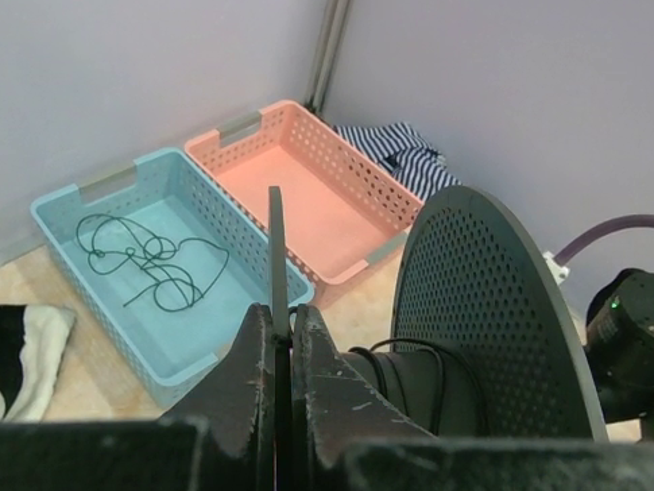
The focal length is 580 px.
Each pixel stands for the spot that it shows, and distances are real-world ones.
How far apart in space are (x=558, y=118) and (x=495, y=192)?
0.163m

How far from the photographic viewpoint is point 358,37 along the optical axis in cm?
95.4

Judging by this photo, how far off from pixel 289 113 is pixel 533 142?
0.360 m

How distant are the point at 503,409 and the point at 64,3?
61.6cm

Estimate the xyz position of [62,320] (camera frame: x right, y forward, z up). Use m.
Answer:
(-0.302, 0.644, -0.085)

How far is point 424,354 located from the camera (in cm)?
19.3

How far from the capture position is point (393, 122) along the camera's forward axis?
0.994m

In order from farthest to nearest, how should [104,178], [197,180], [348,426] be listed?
[197,180] → [104,178] → [348,426]

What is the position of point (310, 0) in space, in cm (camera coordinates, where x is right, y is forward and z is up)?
(-2.7, 89.8, 38.1)

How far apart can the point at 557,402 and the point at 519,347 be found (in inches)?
0.77

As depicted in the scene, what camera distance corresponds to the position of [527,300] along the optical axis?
0.489ft

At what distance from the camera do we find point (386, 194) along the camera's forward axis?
2.747 ft

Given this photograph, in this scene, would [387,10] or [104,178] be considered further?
[387,10]

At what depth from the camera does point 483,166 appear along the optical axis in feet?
3.012

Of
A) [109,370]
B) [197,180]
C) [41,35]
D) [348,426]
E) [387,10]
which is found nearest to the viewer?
[348,426]

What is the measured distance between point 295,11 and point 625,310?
697 millimetres

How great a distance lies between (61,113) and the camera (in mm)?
676

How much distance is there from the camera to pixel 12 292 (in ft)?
2.224

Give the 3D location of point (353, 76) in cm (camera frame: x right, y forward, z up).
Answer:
(4.4, 100.2, 29.1)

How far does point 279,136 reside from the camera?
927 millimetres

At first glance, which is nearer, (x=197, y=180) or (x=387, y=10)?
(x=197, y=180)

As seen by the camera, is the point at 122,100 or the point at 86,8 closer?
the point at 86,8

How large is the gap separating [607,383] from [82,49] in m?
0.613
